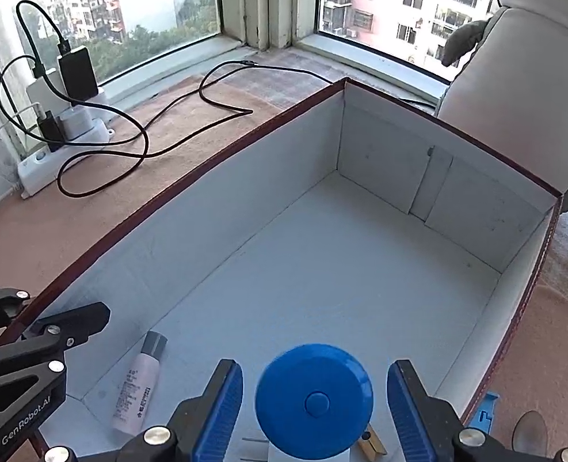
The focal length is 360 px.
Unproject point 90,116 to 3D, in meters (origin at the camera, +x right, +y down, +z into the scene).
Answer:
(-0.235, -0.145, 0.370)

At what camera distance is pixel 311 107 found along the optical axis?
0.25m

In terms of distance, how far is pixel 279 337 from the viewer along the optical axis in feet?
0.78

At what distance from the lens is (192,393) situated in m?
0.21

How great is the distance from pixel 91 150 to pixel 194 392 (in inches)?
12.46

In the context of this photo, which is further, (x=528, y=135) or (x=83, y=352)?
(x=528, y=135)

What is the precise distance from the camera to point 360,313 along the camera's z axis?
0.25 metres

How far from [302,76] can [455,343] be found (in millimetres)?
414

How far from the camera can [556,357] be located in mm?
215

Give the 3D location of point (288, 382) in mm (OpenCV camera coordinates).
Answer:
(1, 47, 103)

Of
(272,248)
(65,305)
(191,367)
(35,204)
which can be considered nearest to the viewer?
(65,305)

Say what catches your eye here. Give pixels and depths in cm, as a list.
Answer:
- wooden clothespin [373, 445]: 17.8 cm
- blue clip [485, 413]: 19.2 cm
- blue round disc [313, 401]: 9.9 cm
- grey cap [153, 345]: 22.0 cm

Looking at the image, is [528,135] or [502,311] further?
[528,135]

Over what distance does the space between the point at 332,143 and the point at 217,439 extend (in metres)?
0.27

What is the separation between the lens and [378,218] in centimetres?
30.6

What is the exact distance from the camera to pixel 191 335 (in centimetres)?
24.0

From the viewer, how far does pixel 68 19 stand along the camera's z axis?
0.35 meters

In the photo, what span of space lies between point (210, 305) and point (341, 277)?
0.10 meters
